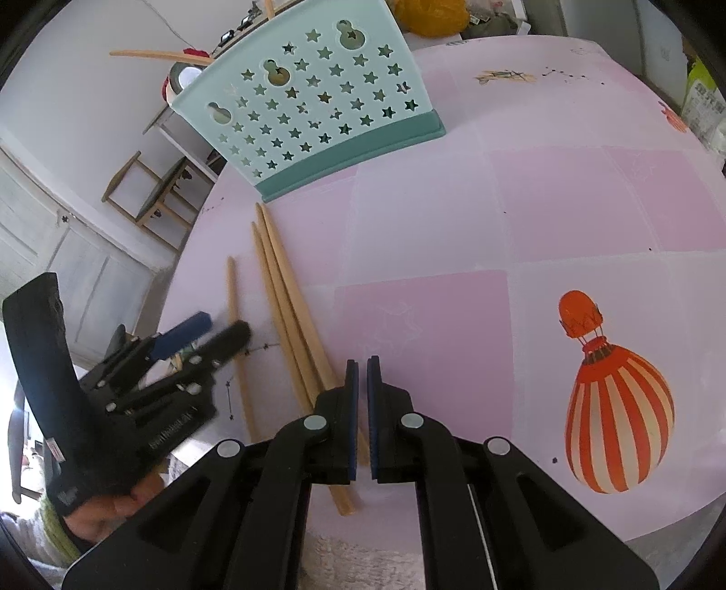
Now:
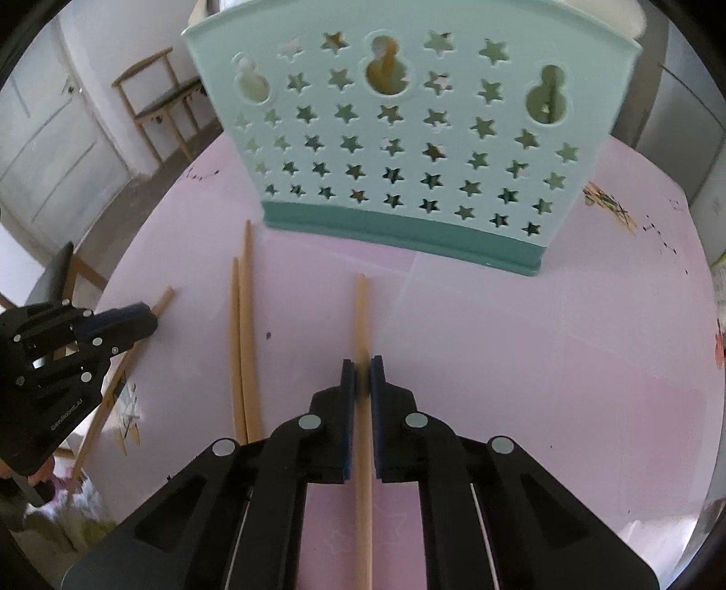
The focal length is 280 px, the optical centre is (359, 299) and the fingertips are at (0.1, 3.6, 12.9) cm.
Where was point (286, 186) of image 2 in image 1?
[265, 165]
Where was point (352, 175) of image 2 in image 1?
[295, 136]
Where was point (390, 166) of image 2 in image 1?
[309, 119]
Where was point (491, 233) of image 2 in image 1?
[392, 123]
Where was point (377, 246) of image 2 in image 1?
[333, 174]
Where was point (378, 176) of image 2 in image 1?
[308, 128]
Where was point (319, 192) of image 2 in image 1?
[284, 158]
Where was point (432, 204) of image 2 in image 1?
[345, 127]
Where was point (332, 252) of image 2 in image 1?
[309, 191]
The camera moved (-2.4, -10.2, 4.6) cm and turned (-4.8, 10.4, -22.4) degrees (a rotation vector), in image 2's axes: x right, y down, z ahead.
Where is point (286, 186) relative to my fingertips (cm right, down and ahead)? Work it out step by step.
In image 1: (265, 165)
Lens distortion: too large to triangulate
Depth by eye ≈ 14.5 cm
Right of the camera ≈ -4.1 cm
Down from the camera ≈ -6.4 cm
From the fingertips = (right, down, depth) - fingertips = (-4.1, -6.4, 14.5) - (0.1, 3.6, 12.9) = (-4.2, -10.0, 1.6) cm
Between the fingers? no
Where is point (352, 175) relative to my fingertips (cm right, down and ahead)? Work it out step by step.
In image 1: (295, 136)
Lens distortion: too large to triangulate
Depth by eye ≈ 12.7 cm
Right of the camera ≈ -0.3 cm
Down from the camera ≈ -6.1 cm
From the fingertips = (right, down, depth) - fingertips = (-0.3, -6.1, 12.7) - (0.1, 3.6, 12.9) = (-0.4, -9.7, -0.2) cm
Between the fingers? no
